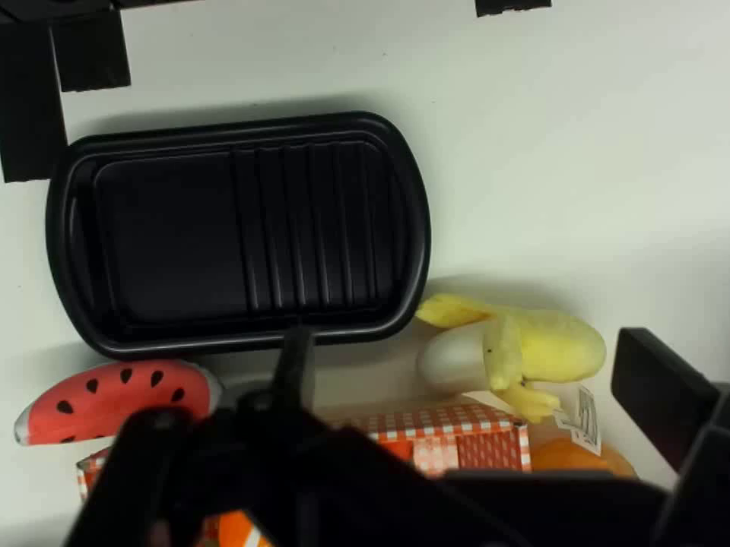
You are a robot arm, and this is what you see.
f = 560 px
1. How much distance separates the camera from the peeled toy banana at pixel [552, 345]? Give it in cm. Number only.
36.1
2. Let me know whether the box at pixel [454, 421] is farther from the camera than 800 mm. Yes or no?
No.
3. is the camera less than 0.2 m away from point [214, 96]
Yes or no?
No.
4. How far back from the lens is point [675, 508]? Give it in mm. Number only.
77
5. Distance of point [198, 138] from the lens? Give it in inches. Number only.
15.0
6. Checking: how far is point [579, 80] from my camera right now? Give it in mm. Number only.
389
